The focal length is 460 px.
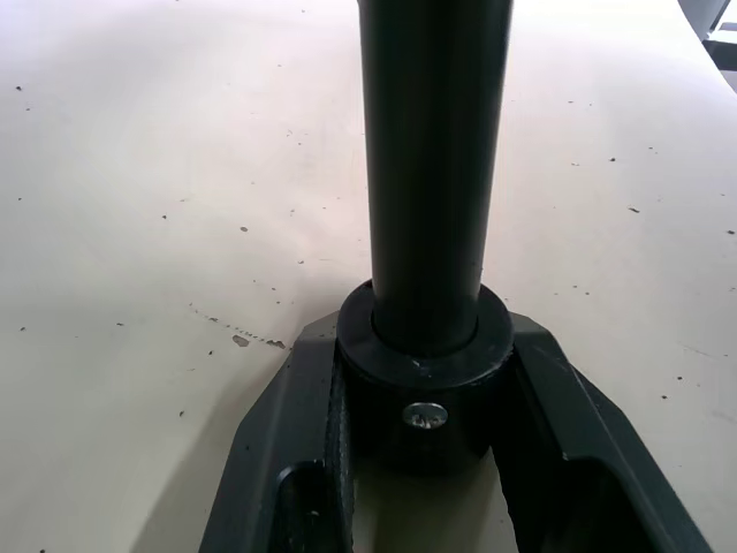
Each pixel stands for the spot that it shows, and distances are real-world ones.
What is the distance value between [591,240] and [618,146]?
6.2 centimetres

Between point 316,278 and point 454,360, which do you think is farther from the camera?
point 316,278

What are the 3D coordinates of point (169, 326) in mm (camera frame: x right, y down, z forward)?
(-48, 12, 110)

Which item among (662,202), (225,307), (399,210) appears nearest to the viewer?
(399,210)

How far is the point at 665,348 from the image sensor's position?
108mm

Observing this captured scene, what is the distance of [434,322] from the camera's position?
0.218ft

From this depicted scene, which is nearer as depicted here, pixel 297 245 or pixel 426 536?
pixel 426 536

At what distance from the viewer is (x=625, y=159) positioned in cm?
16.6

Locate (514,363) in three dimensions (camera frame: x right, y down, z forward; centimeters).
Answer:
(2.3, 1.4, 7.0)

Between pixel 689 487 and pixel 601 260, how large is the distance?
2.45 inches

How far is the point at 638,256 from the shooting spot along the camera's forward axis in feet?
0.427

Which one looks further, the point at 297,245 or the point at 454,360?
the point at 297,245

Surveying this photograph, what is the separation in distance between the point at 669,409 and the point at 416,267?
7.5 centimetres

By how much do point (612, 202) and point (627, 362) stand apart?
0.065m

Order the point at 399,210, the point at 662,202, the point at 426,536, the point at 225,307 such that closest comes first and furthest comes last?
the point at 399,210 → the point at 426,536 → the point at 225,307 → the point at 662,202

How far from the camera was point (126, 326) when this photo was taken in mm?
109

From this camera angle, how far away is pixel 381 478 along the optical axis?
0.280ft

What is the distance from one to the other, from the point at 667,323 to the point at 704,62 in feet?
0.661

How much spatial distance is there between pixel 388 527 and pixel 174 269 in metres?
0.084

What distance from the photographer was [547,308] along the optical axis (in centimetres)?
11.5

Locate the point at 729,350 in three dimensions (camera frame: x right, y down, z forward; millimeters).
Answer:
(88, 18, 108)

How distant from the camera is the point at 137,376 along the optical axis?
100 mm

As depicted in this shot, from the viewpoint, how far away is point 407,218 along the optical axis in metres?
0.059
